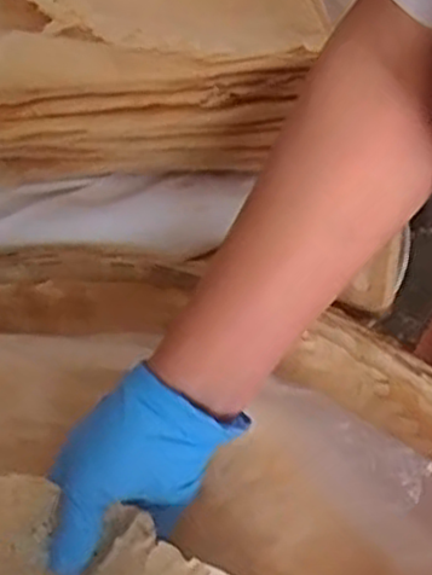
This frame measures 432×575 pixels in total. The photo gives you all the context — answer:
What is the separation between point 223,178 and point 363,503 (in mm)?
255

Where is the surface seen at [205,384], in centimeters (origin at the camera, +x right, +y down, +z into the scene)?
(-0.6, 5.0, 46.2)

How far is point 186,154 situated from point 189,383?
0.688 ft

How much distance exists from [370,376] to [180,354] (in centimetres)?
16.0

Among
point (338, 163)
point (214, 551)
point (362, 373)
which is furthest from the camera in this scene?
point (362, 373)

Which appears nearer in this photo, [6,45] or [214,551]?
[214,551]

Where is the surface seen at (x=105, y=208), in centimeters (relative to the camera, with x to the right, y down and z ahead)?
(-7.9, -5.8, 60.1)

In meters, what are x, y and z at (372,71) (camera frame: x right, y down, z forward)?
(0.077, -0.106, 0.405)

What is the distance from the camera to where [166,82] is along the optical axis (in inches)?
22.87

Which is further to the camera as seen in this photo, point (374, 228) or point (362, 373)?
point (362, 373)

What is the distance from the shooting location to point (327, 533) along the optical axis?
0.513 meters

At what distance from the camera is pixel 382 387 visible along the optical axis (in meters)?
0.561

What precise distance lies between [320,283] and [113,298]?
0.677 ft

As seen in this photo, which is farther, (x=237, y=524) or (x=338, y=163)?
(x=237, y=524)

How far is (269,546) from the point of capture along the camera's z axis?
1.685ft

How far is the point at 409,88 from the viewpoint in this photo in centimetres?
40.1

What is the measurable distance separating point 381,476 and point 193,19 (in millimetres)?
354

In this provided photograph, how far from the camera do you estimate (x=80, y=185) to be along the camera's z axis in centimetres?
62.4

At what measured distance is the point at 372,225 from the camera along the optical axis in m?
0.440

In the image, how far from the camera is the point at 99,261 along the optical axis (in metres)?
0.590

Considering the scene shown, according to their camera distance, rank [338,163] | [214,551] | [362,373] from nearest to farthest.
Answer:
[338,163]
[214,551]
[362,373]

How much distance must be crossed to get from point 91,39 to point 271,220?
246 millimetres

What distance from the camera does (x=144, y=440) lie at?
0.460 metres
